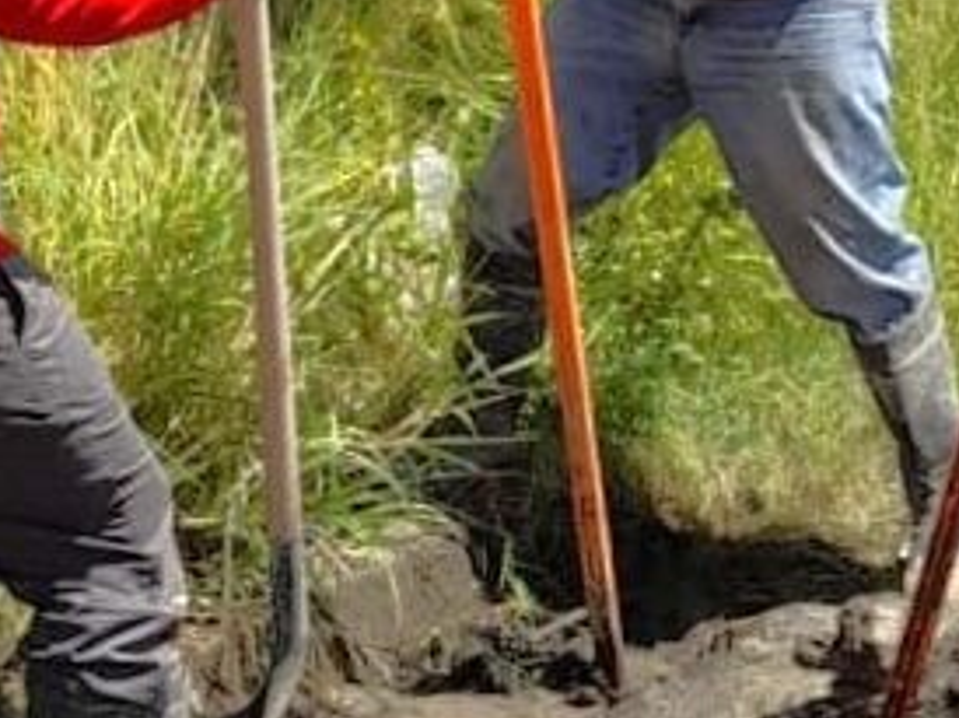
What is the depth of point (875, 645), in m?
5.031
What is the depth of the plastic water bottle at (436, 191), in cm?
577.7
